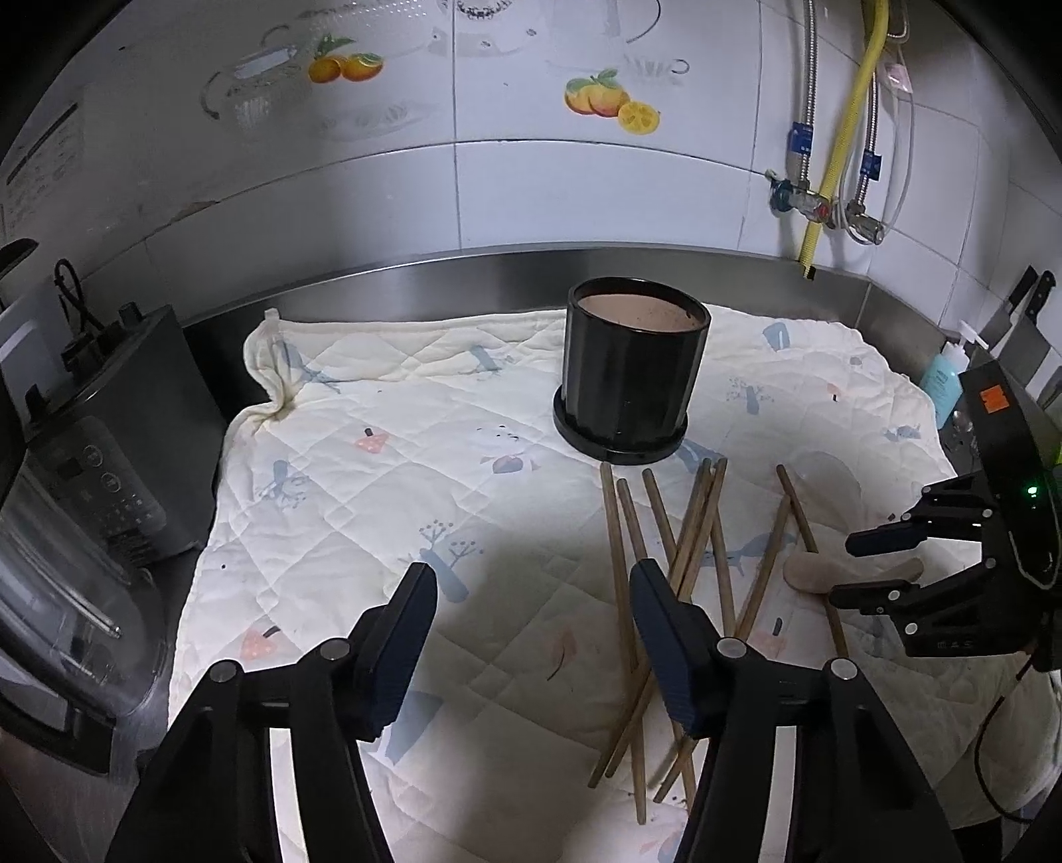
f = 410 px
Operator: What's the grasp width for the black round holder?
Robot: 9.4 cm
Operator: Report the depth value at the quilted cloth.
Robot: 31.6 cm
